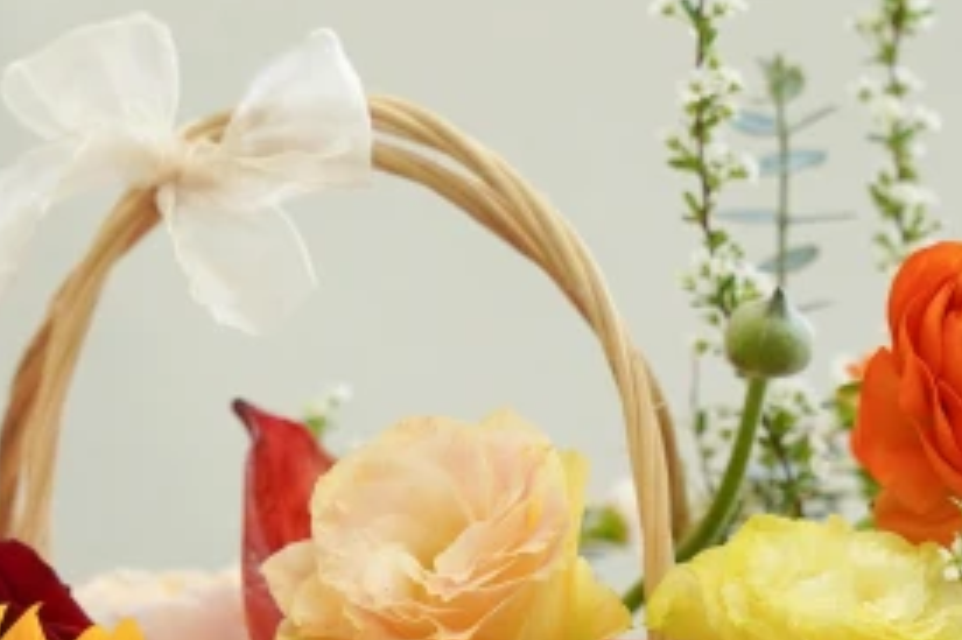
What is the distance between the camera and point (550, 589)? Answer in mm.
about 865 mm
Tell me the distance from the camera to the basket handle. Answer in mm.
about 915 mm
How far away from the viewer does the white ribbon bow sit? Answer in mm.
about 921 mm
Give me the depth of point (365, 131). Answer in mm.
about 900 mm
Estimate the distance between the camera and point (498, 533). Answer in mm.
about 854 mm
Report the point-to-point distance between the white ribbon bow @ (183, 173) and the basket handle @ (460, 187). Answer in mm.
about 62 mm
